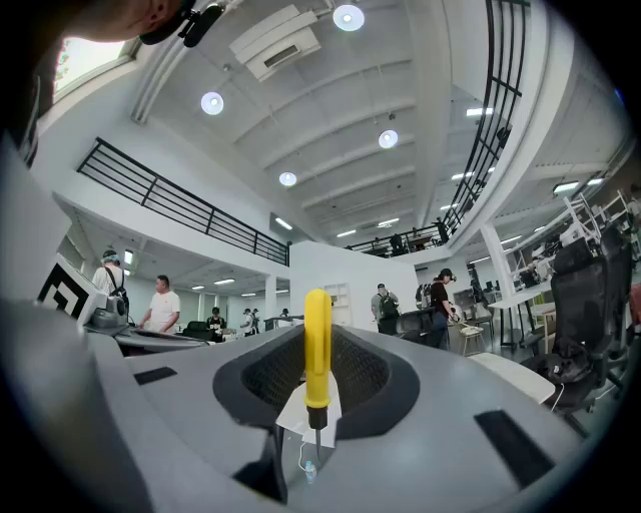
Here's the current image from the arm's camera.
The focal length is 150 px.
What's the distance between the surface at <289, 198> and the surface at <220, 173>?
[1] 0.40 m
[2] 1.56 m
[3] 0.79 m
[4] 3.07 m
[4] 3.07 m
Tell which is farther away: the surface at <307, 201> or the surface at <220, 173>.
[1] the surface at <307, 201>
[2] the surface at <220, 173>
[1] the surface at <307, 201>
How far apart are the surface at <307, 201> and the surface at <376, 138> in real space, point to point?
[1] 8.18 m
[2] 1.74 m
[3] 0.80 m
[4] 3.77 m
[4] 3.77 m
